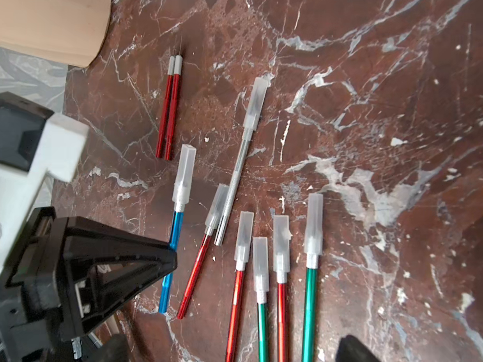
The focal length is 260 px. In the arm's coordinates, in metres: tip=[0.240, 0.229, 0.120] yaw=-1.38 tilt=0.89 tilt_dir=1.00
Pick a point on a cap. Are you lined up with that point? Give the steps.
Cap: pixel (183, 183)
Spot straight below the gripper: (341, 290)
Error right in the image: about -0.089 m
Error up in the image: about 0.069 m
Image right, in the arm's axes = (cos(yaw), sin(yaw)) = (cos(-1.38), sin(-1.38)) = (0.190, -0.982)
Image up, in the arm's axes = (-sin(yaw), cos(yaw)) = (0.982, 0.190)
Move = error right * image right + error up * image up = -0.089 * (0.190, -0.982) + 0.069 * (0.982, 0.190) = (0.051, 0.101) m
Goal = tip + move = (0.240, 0.229) + (0.051, 0.101) = (0.291, 0.330) m
Length of the move = sqrt(0.051^2 + 0.101^2) = 0.113 m
Lined up (within 0.02 m)? 0.113 >= 0.02, so no
